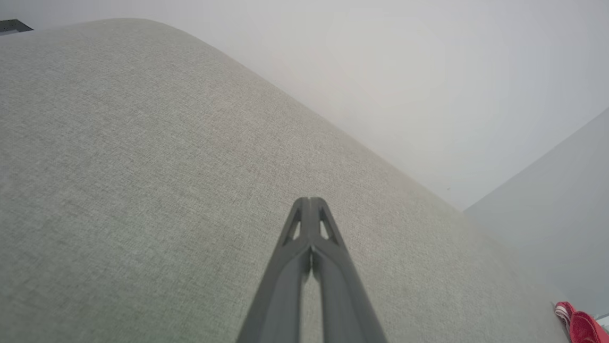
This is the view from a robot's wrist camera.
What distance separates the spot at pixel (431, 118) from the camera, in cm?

About 65.5 cm.

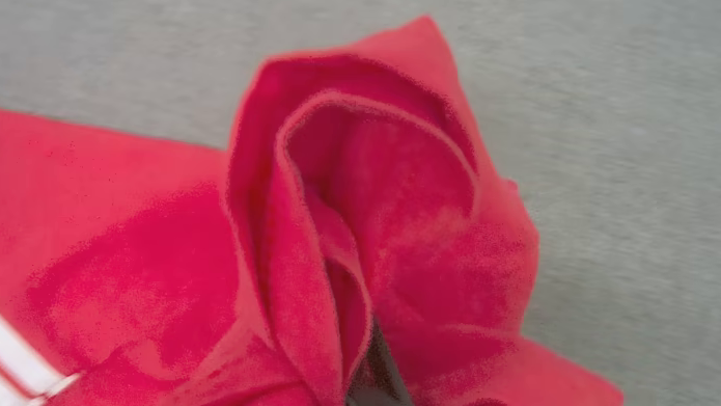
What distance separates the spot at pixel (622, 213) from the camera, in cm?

About 20.0 cm.

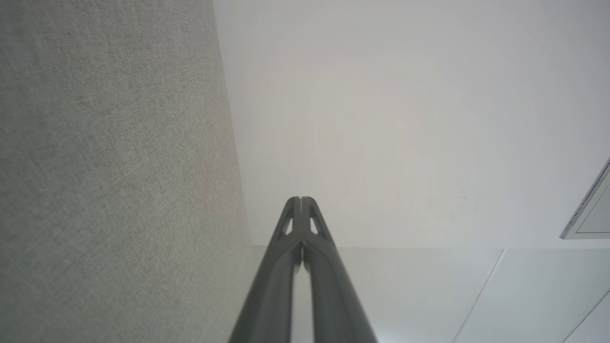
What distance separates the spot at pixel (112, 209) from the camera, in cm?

About 15.3 cm.

